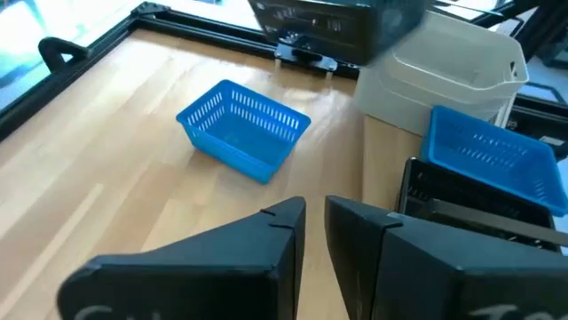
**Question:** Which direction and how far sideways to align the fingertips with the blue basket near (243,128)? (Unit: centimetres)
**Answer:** Estimate: 8.4cm left.

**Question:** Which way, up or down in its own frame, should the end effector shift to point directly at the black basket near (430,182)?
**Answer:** Go down.

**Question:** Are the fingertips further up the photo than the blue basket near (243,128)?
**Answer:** No.

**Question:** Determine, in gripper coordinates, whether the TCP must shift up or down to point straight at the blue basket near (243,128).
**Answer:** Go down.

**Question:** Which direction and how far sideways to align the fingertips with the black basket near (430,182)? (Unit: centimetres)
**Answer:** Estimate: 16.2cm right.

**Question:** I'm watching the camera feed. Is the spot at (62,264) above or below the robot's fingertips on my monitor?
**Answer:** In the photo, the spot at (62,264) is below the robot's fingertips.

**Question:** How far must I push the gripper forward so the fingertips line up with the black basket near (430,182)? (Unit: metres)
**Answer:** About 0.221m, forward only.

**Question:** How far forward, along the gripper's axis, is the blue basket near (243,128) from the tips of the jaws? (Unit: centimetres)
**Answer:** I'd say 37.4cm.

